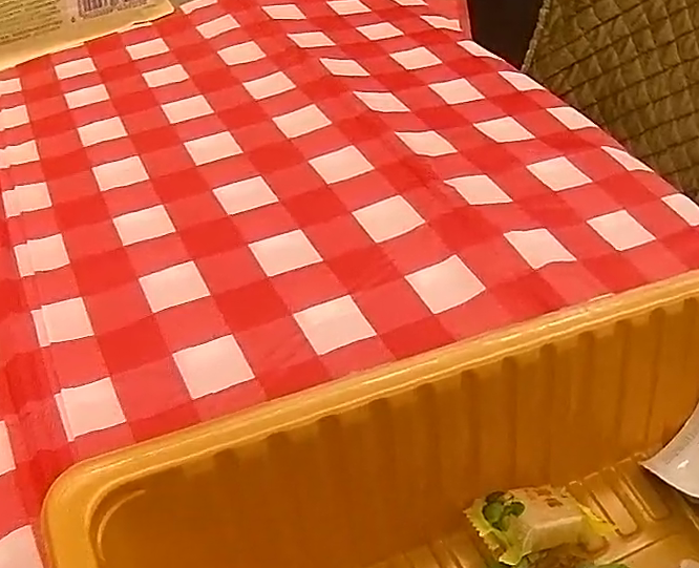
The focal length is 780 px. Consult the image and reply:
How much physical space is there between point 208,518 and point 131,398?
104mm

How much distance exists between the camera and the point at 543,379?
0.819 feet

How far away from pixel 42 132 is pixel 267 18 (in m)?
0.21

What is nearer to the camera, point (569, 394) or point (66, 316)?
point (569, 394)

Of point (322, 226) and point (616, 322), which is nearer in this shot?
point (616, 322)

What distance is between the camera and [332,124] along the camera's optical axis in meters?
0.47

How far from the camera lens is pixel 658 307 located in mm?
258

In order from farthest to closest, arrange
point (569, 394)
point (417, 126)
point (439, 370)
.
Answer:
point (417, 126) → point (569, 394) → point (439, 370)

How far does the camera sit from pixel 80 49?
0.57 metres

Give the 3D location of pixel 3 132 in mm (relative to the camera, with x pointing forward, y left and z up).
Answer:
(476, 228, 105)

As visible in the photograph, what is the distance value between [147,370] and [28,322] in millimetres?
69

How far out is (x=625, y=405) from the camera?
0.890ft

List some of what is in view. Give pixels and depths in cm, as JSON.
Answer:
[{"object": "counter", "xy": [162, 216], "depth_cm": 40.4}, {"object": "tray", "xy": [372, 416], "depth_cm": 22.8}]

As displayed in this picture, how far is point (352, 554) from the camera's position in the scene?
0.807ft

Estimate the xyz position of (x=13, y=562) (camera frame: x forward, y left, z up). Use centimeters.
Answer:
(25.2, 12.4, -9.4)

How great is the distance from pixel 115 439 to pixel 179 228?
13.5 centimetres

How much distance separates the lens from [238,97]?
501 millimetres

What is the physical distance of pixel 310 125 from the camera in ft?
1.54
